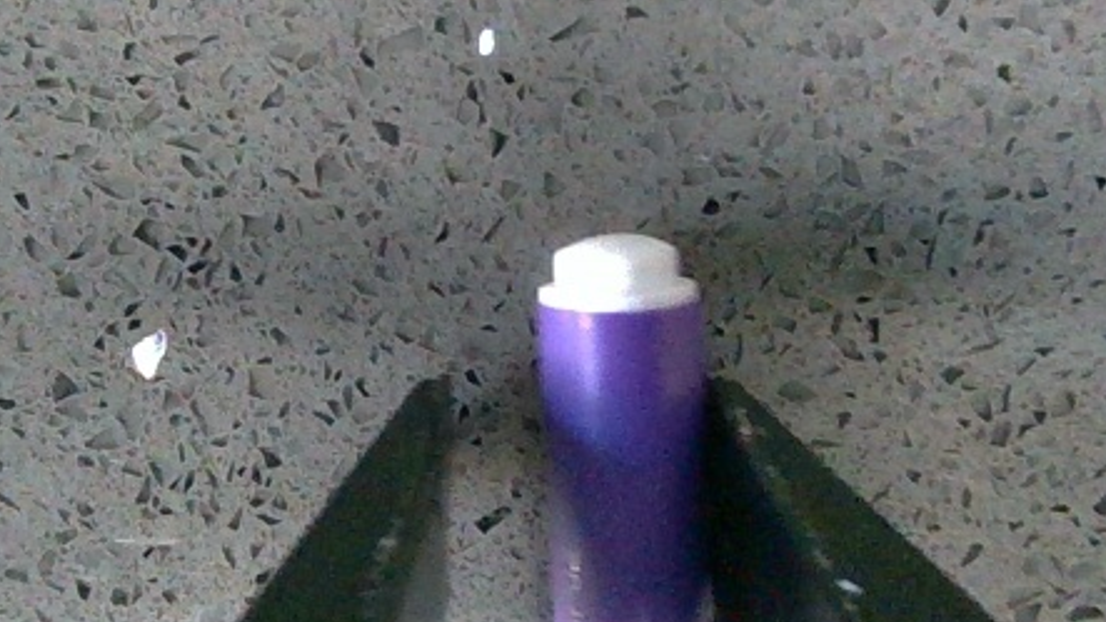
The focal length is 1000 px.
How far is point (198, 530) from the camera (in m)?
0.110
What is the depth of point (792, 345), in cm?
10.6
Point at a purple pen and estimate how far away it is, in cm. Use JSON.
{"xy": [620, 315], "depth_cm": 9.4}
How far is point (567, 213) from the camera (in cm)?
10.5
